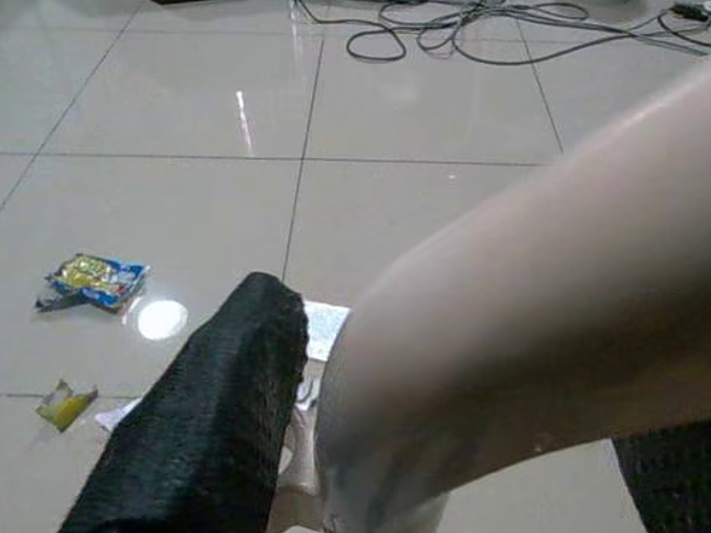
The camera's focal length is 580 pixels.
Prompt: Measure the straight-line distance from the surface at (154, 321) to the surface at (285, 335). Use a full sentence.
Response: Measured in 3D, the distance from the surface at (154, 321) to the surface at (285, 335) is 88.0 centimetres.

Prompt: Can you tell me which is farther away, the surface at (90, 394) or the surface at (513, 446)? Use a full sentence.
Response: Seen from the camera, of the surface at (90, 394) and the surface at (513, 446) the further one is the surface at (90, 394).

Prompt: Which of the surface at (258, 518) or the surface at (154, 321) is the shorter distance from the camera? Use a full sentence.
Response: Between the surface at (154, 321) and the surface at (258, 518), the nearer to the camera turns out to be the surface at (258, 518).

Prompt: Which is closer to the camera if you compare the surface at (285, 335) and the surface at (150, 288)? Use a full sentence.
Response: In the comparison between the surface at (285, 335) and the surface at (150, 288), the closer to the camera is the surface at (285, 335).

